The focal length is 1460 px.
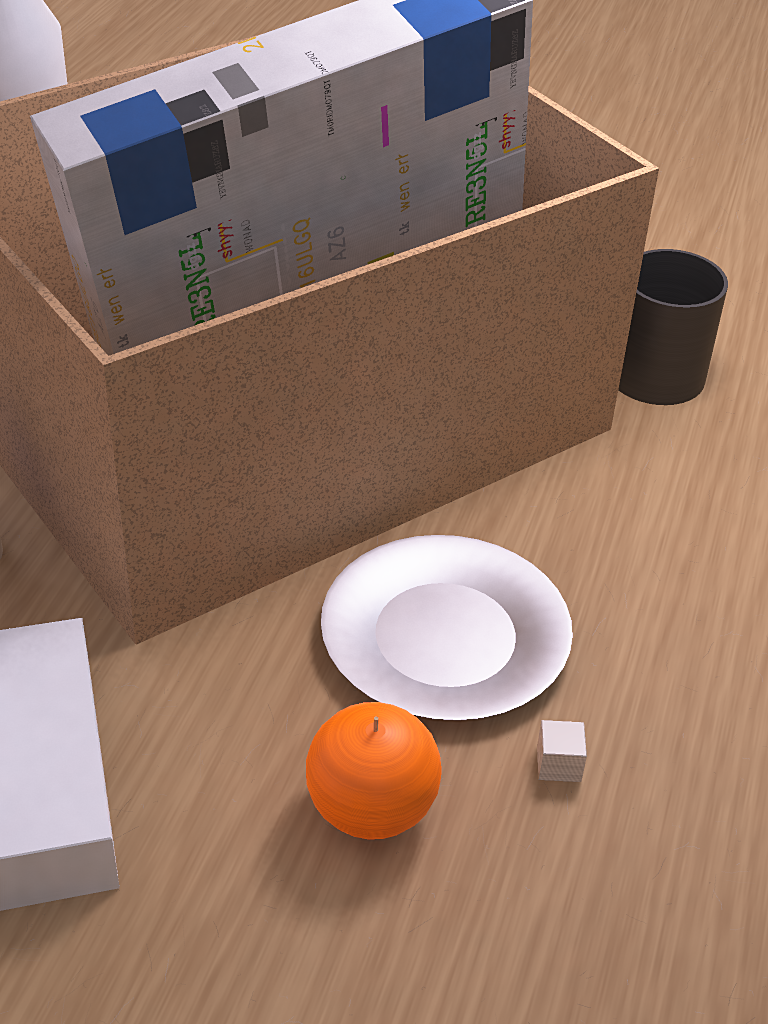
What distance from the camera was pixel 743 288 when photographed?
124.6 cm

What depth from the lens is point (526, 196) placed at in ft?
3.505

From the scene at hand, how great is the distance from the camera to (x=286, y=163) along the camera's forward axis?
840mm

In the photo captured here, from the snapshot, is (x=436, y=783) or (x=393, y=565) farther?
(x=393, y=565)

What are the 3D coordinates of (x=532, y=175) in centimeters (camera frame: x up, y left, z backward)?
(24.3, -10.7, -105.3)

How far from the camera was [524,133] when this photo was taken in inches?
36.17

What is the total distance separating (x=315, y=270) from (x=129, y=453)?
18.2 centimetres

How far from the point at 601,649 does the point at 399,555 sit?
14.7 centimetres

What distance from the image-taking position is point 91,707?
2.698 feet

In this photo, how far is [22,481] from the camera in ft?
3.301

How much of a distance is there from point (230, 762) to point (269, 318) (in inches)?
10.23

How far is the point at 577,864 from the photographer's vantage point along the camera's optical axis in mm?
814

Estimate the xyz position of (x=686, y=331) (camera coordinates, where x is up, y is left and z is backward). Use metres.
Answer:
(0.133, -0.223, -1.076)

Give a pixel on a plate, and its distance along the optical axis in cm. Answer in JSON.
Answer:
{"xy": [446, 627], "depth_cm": 93.7}

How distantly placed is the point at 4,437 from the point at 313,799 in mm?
366

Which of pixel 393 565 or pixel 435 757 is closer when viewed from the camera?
pixel 435 757

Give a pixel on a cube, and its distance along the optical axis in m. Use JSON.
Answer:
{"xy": [561, 751], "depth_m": 0.840}

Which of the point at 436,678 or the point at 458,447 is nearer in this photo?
the point at 436,678

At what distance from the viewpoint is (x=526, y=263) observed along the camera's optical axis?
3.041ft
